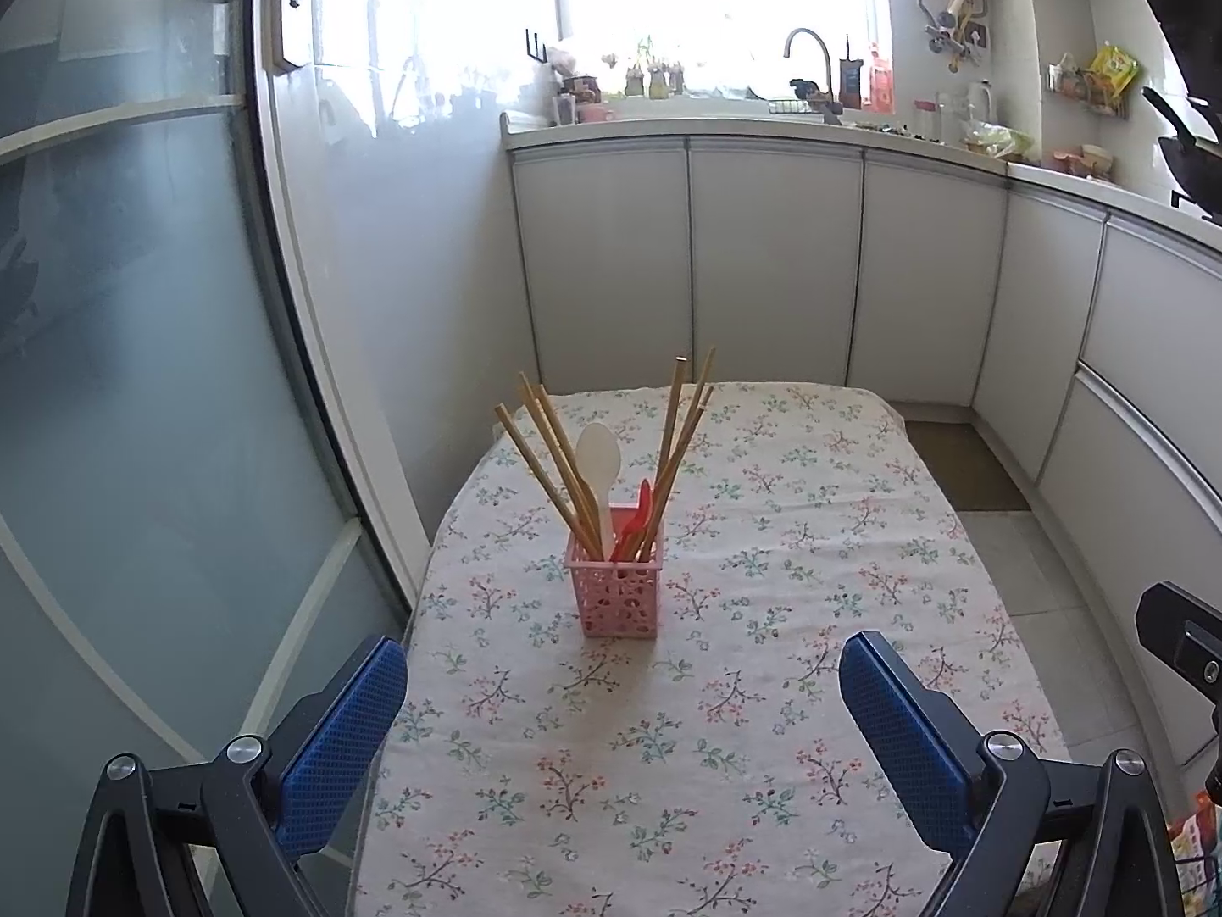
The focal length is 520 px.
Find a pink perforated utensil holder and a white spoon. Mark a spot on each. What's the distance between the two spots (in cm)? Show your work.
Pink perforated utensil holder: at (619, 597), depth ≈ 43.1 cm
White spoon: at (596, 452), depth ≈ 41.5 cm
Difference in the image plane ≈ 12.1 cm
Depth difference = 43.1 - 41.5 = 1.6 cm
Distance = √(difference in the image plane² + depth difference²) = √(12.1² + 1.6²) = 12.2 cm
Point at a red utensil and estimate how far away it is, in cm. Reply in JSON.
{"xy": [638, 520], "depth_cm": 43.5}
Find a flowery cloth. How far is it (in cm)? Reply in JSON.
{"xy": [675, 808], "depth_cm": 33.5}
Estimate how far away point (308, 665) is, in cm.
32.6
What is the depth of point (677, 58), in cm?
125.6
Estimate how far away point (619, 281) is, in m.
1.18
